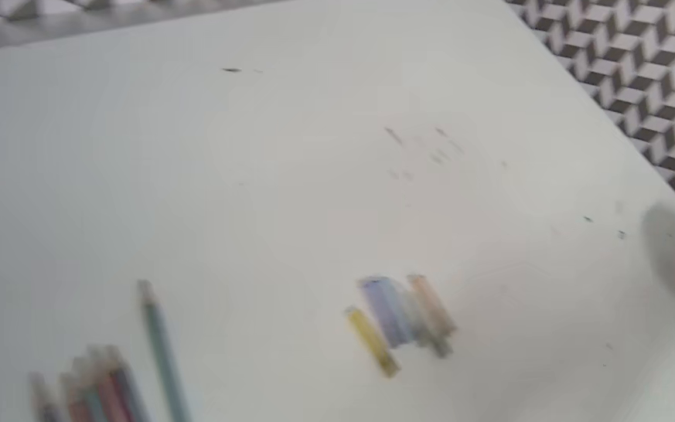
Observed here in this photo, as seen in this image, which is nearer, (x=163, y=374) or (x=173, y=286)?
(x=163, y=374)

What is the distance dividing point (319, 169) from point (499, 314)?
0.180m

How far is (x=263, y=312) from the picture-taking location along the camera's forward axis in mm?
344

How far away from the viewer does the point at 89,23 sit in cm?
43.3

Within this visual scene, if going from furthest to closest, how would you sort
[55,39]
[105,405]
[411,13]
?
[411,13] → [55,39] → [105,405]

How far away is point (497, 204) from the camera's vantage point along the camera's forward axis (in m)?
0.469

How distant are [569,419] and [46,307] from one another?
1.150 ft

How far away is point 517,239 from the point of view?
45.1 cm

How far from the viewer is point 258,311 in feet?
1.126

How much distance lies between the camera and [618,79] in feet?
2.160

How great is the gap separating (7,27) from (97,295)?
201 mm

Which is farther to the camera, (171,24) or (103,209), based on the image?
(171,24)

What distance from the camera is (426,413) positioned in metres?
0.337

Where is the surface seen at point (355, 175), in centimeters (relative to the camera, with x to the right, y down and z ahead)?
(2.0, -2.6, 43.3)

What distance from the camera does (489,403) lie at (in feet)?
1.161

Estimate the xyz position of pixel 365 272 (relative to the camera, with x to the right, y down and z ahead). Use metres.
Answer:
(0.025, 0.045, 0.384)

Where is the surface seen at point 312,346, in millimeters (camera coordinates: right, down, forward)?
(-12, 84, 341)

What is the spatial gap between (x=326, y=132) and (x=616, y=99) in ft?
1.498

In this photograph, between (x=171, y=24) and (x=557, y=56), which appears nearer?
(x=171, y=24)

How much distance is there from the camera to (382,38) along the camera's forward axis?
0.549 meters

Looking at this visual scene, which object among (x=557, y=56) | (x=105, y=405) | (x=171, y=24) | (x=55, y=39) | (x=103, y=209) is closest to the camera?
(x=105, y=405)

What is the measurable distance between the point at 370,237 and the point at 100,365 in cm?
19.4

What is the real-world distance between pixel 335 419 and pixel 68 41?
1.041ft
